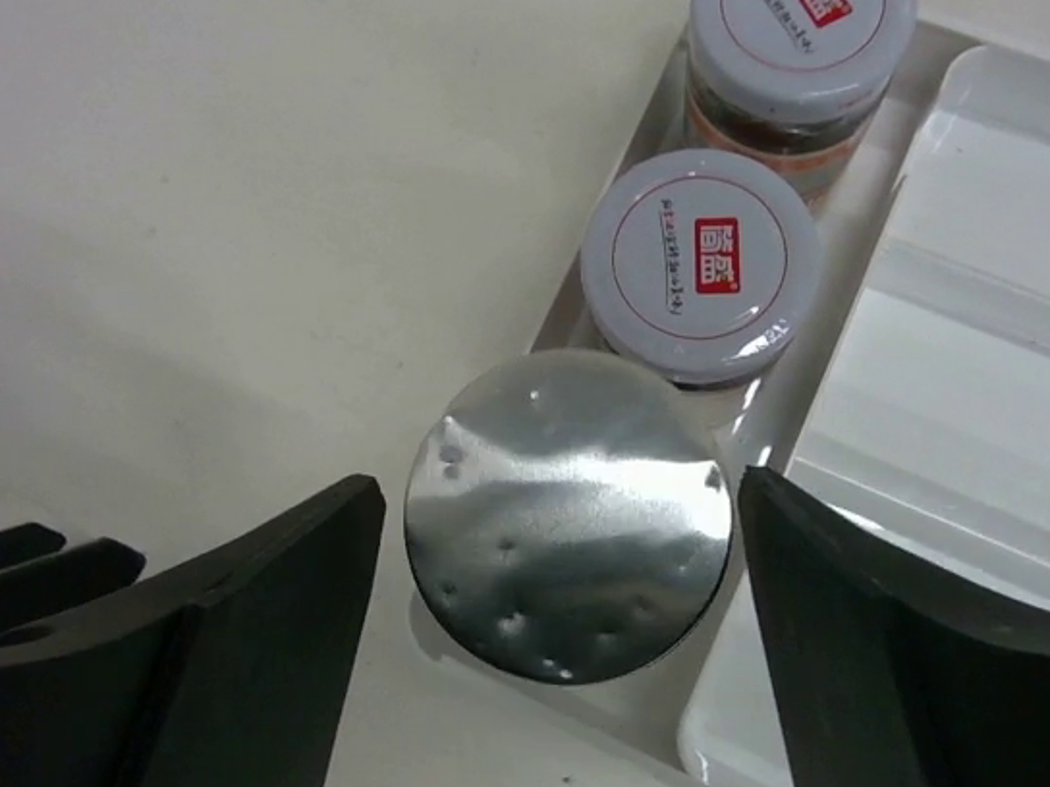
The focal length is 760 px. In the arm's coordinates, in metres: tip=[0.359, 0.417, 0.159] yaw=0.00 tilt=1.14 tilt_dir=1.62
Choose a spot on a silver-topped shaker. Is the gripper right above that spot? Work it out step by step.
Silver-topped shaker: pixel (566, 535)
Where the gripper would land: (558, 488)
Gap right in the image ≈ 0.004 m
Gap up in the image ≈ -0.010 m
Image right, in the arm's axes = (cos(yaw), sin(yaw)) = (cos(0.00), sin(0.00)) = (1.000, 0.000)
Image up, in the arm's axes = (-sin(yaw), cos(yaw)) = (0.000, 1.000)
Move = gap right × image right + gap up × image up = 0.004 × (1.000, 0.000) + (-0.010) × (0.000, 1.000) = (0.004, -0.010) m
New position = tip + move = (0.359, 0.417) + (0.004, -0.010) = (0.363, 0.407) m
Distance to move = √(0.004² + (-0.010)²) = 0.011 m
Lined up (within 0.02 m)? 0.011 < 0.02, so yes
